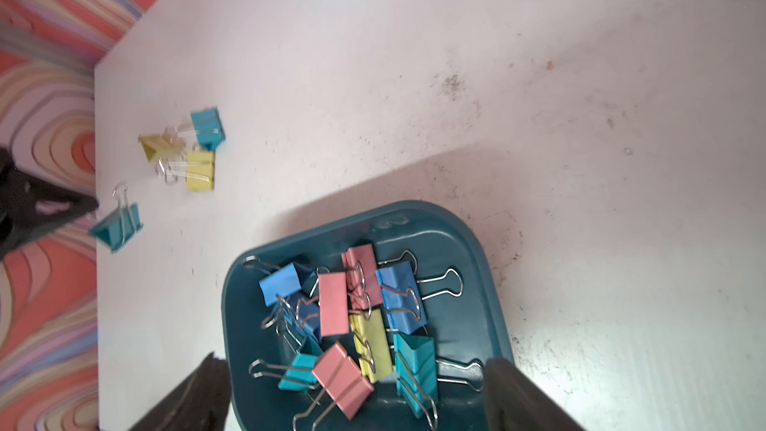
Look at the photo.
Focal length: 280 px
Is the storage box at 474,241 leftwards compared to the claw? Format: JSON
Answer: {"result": false}
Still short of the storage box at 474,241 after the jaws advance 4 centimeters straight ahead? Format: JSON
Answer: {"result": true}
